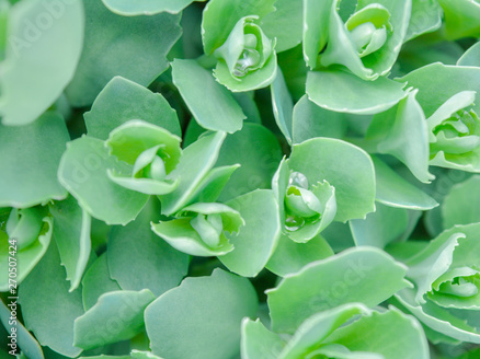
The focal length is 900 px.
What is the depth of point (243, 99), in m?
0.353
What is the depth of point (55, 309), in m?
0.338
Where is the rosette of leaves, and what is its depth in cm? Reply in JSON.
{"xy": [464, 282], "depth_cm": 35.0}
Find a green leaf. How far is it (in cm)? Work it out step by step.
Location: (334, 286)
Edge pixels: (270, 308), (400, 264)
Size in the image = √((400 - 270)² + (308 - 264)²) = 137 px
True size ≈ 4.8 cm
Distance from the camera = focal length · true size / size in the image = 900 · 4.8 / 137 = 31.5 cm
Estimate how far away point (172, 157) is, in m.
0.319
